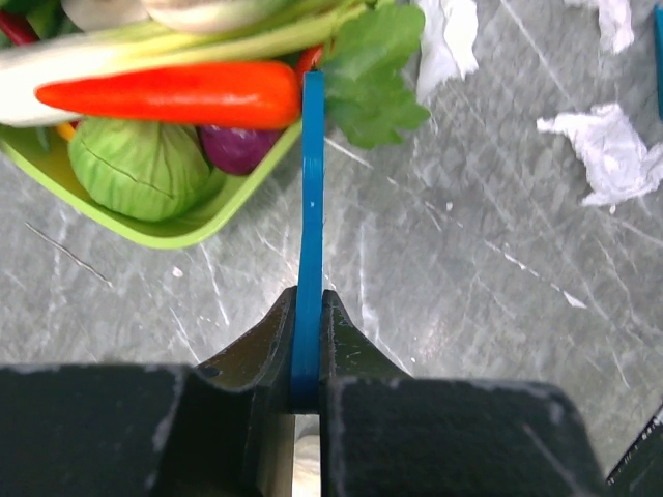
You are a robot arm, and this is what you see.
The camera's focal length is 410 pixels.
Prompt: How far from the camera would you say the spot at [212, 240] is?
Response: 37.7 cm

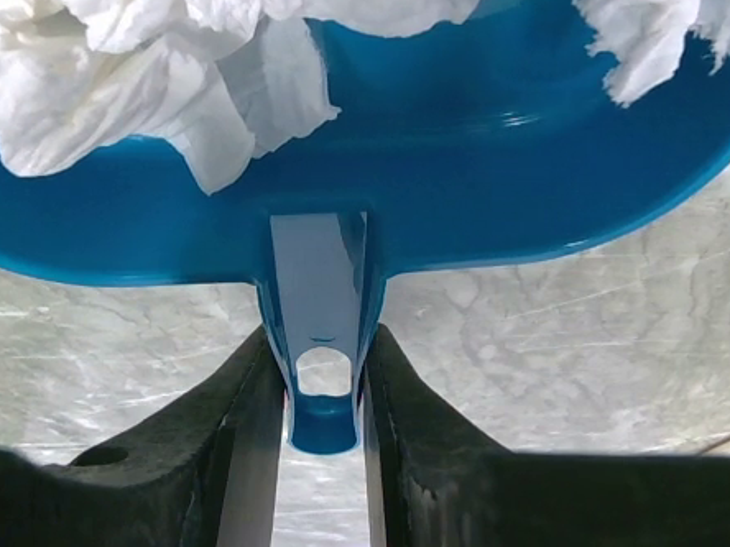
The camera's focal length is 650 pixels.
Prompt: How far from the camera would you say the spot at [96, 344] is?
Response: 16.8 cm

